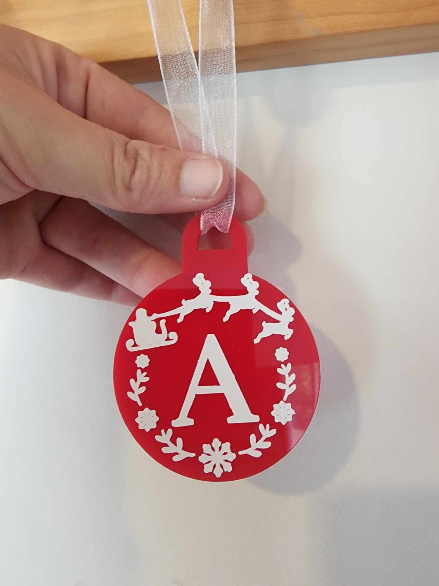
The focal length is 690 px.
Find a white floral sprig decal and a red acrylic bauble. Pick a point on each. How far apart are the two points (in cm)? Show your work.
White floral sprig decal: pixel (285, 372), depth ≈ 23.5 cm
Red acrylic bauble: pixel (217, 366), depth ≈ 23.4 cm
Offset across the image ≈ 2.3 cm
Depth offset = 23.5 − 23.4 = 0.1 cm
Straight-line distance = √(offset across the image² + depth offset²) = √(2.3² + 0.1²) = 2.3 cm
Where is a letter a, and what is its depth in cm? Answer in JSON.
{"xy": [223, 386], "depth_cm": 23.4}
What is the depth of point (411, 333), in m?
0.25
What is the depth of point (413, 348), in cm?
25.4
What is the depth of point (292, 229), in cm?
26.3
